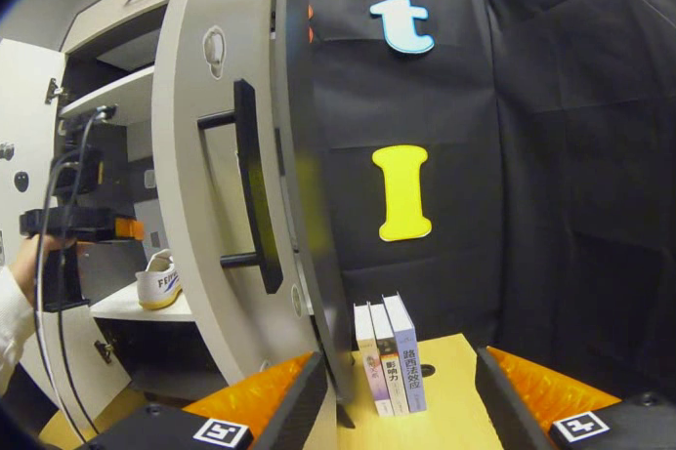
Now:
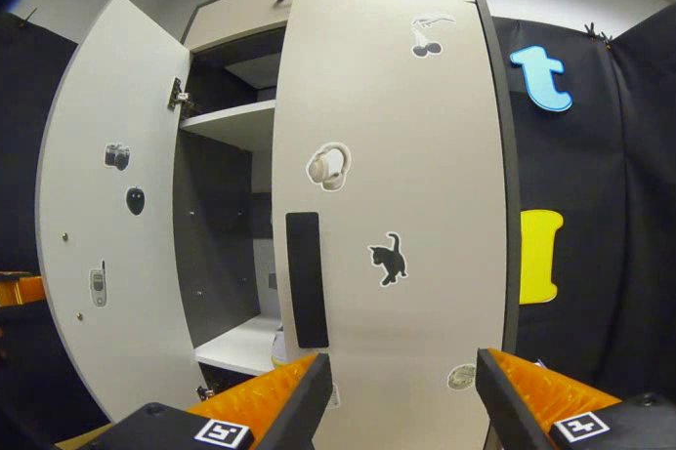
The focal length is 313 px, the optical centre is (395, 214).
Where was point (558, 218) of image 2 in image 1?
[421, 152]
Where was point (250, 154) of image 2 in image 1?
[124, 128]
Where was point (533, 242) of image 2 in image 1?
[396, 177]
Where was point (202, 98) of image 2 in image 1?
[77, 87]
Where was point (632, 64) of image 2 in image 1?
[506, 6]
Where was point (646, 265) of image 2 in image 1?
[526, 198]
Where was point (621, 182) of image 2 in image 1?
[493, 116]
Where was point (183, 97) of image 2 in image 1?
[59, 91]
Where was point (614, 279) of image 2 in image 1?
[496, 213]
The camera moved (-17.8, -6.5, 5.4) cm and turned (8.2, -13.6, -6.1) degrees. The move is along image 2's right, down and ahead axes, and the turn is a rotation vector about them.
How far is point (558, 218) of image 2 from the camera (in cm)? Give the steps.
Same point in image 1: (421, 152)
Lens distortion: too large to triangulate
Depth by eye ≈ 86.4 cm
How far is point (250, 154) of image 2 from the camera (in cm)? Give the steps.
Same point in image 1: (124, 128)
Lens distortion: too large to triangulate
Depth by eye ≈ 67.2 cm
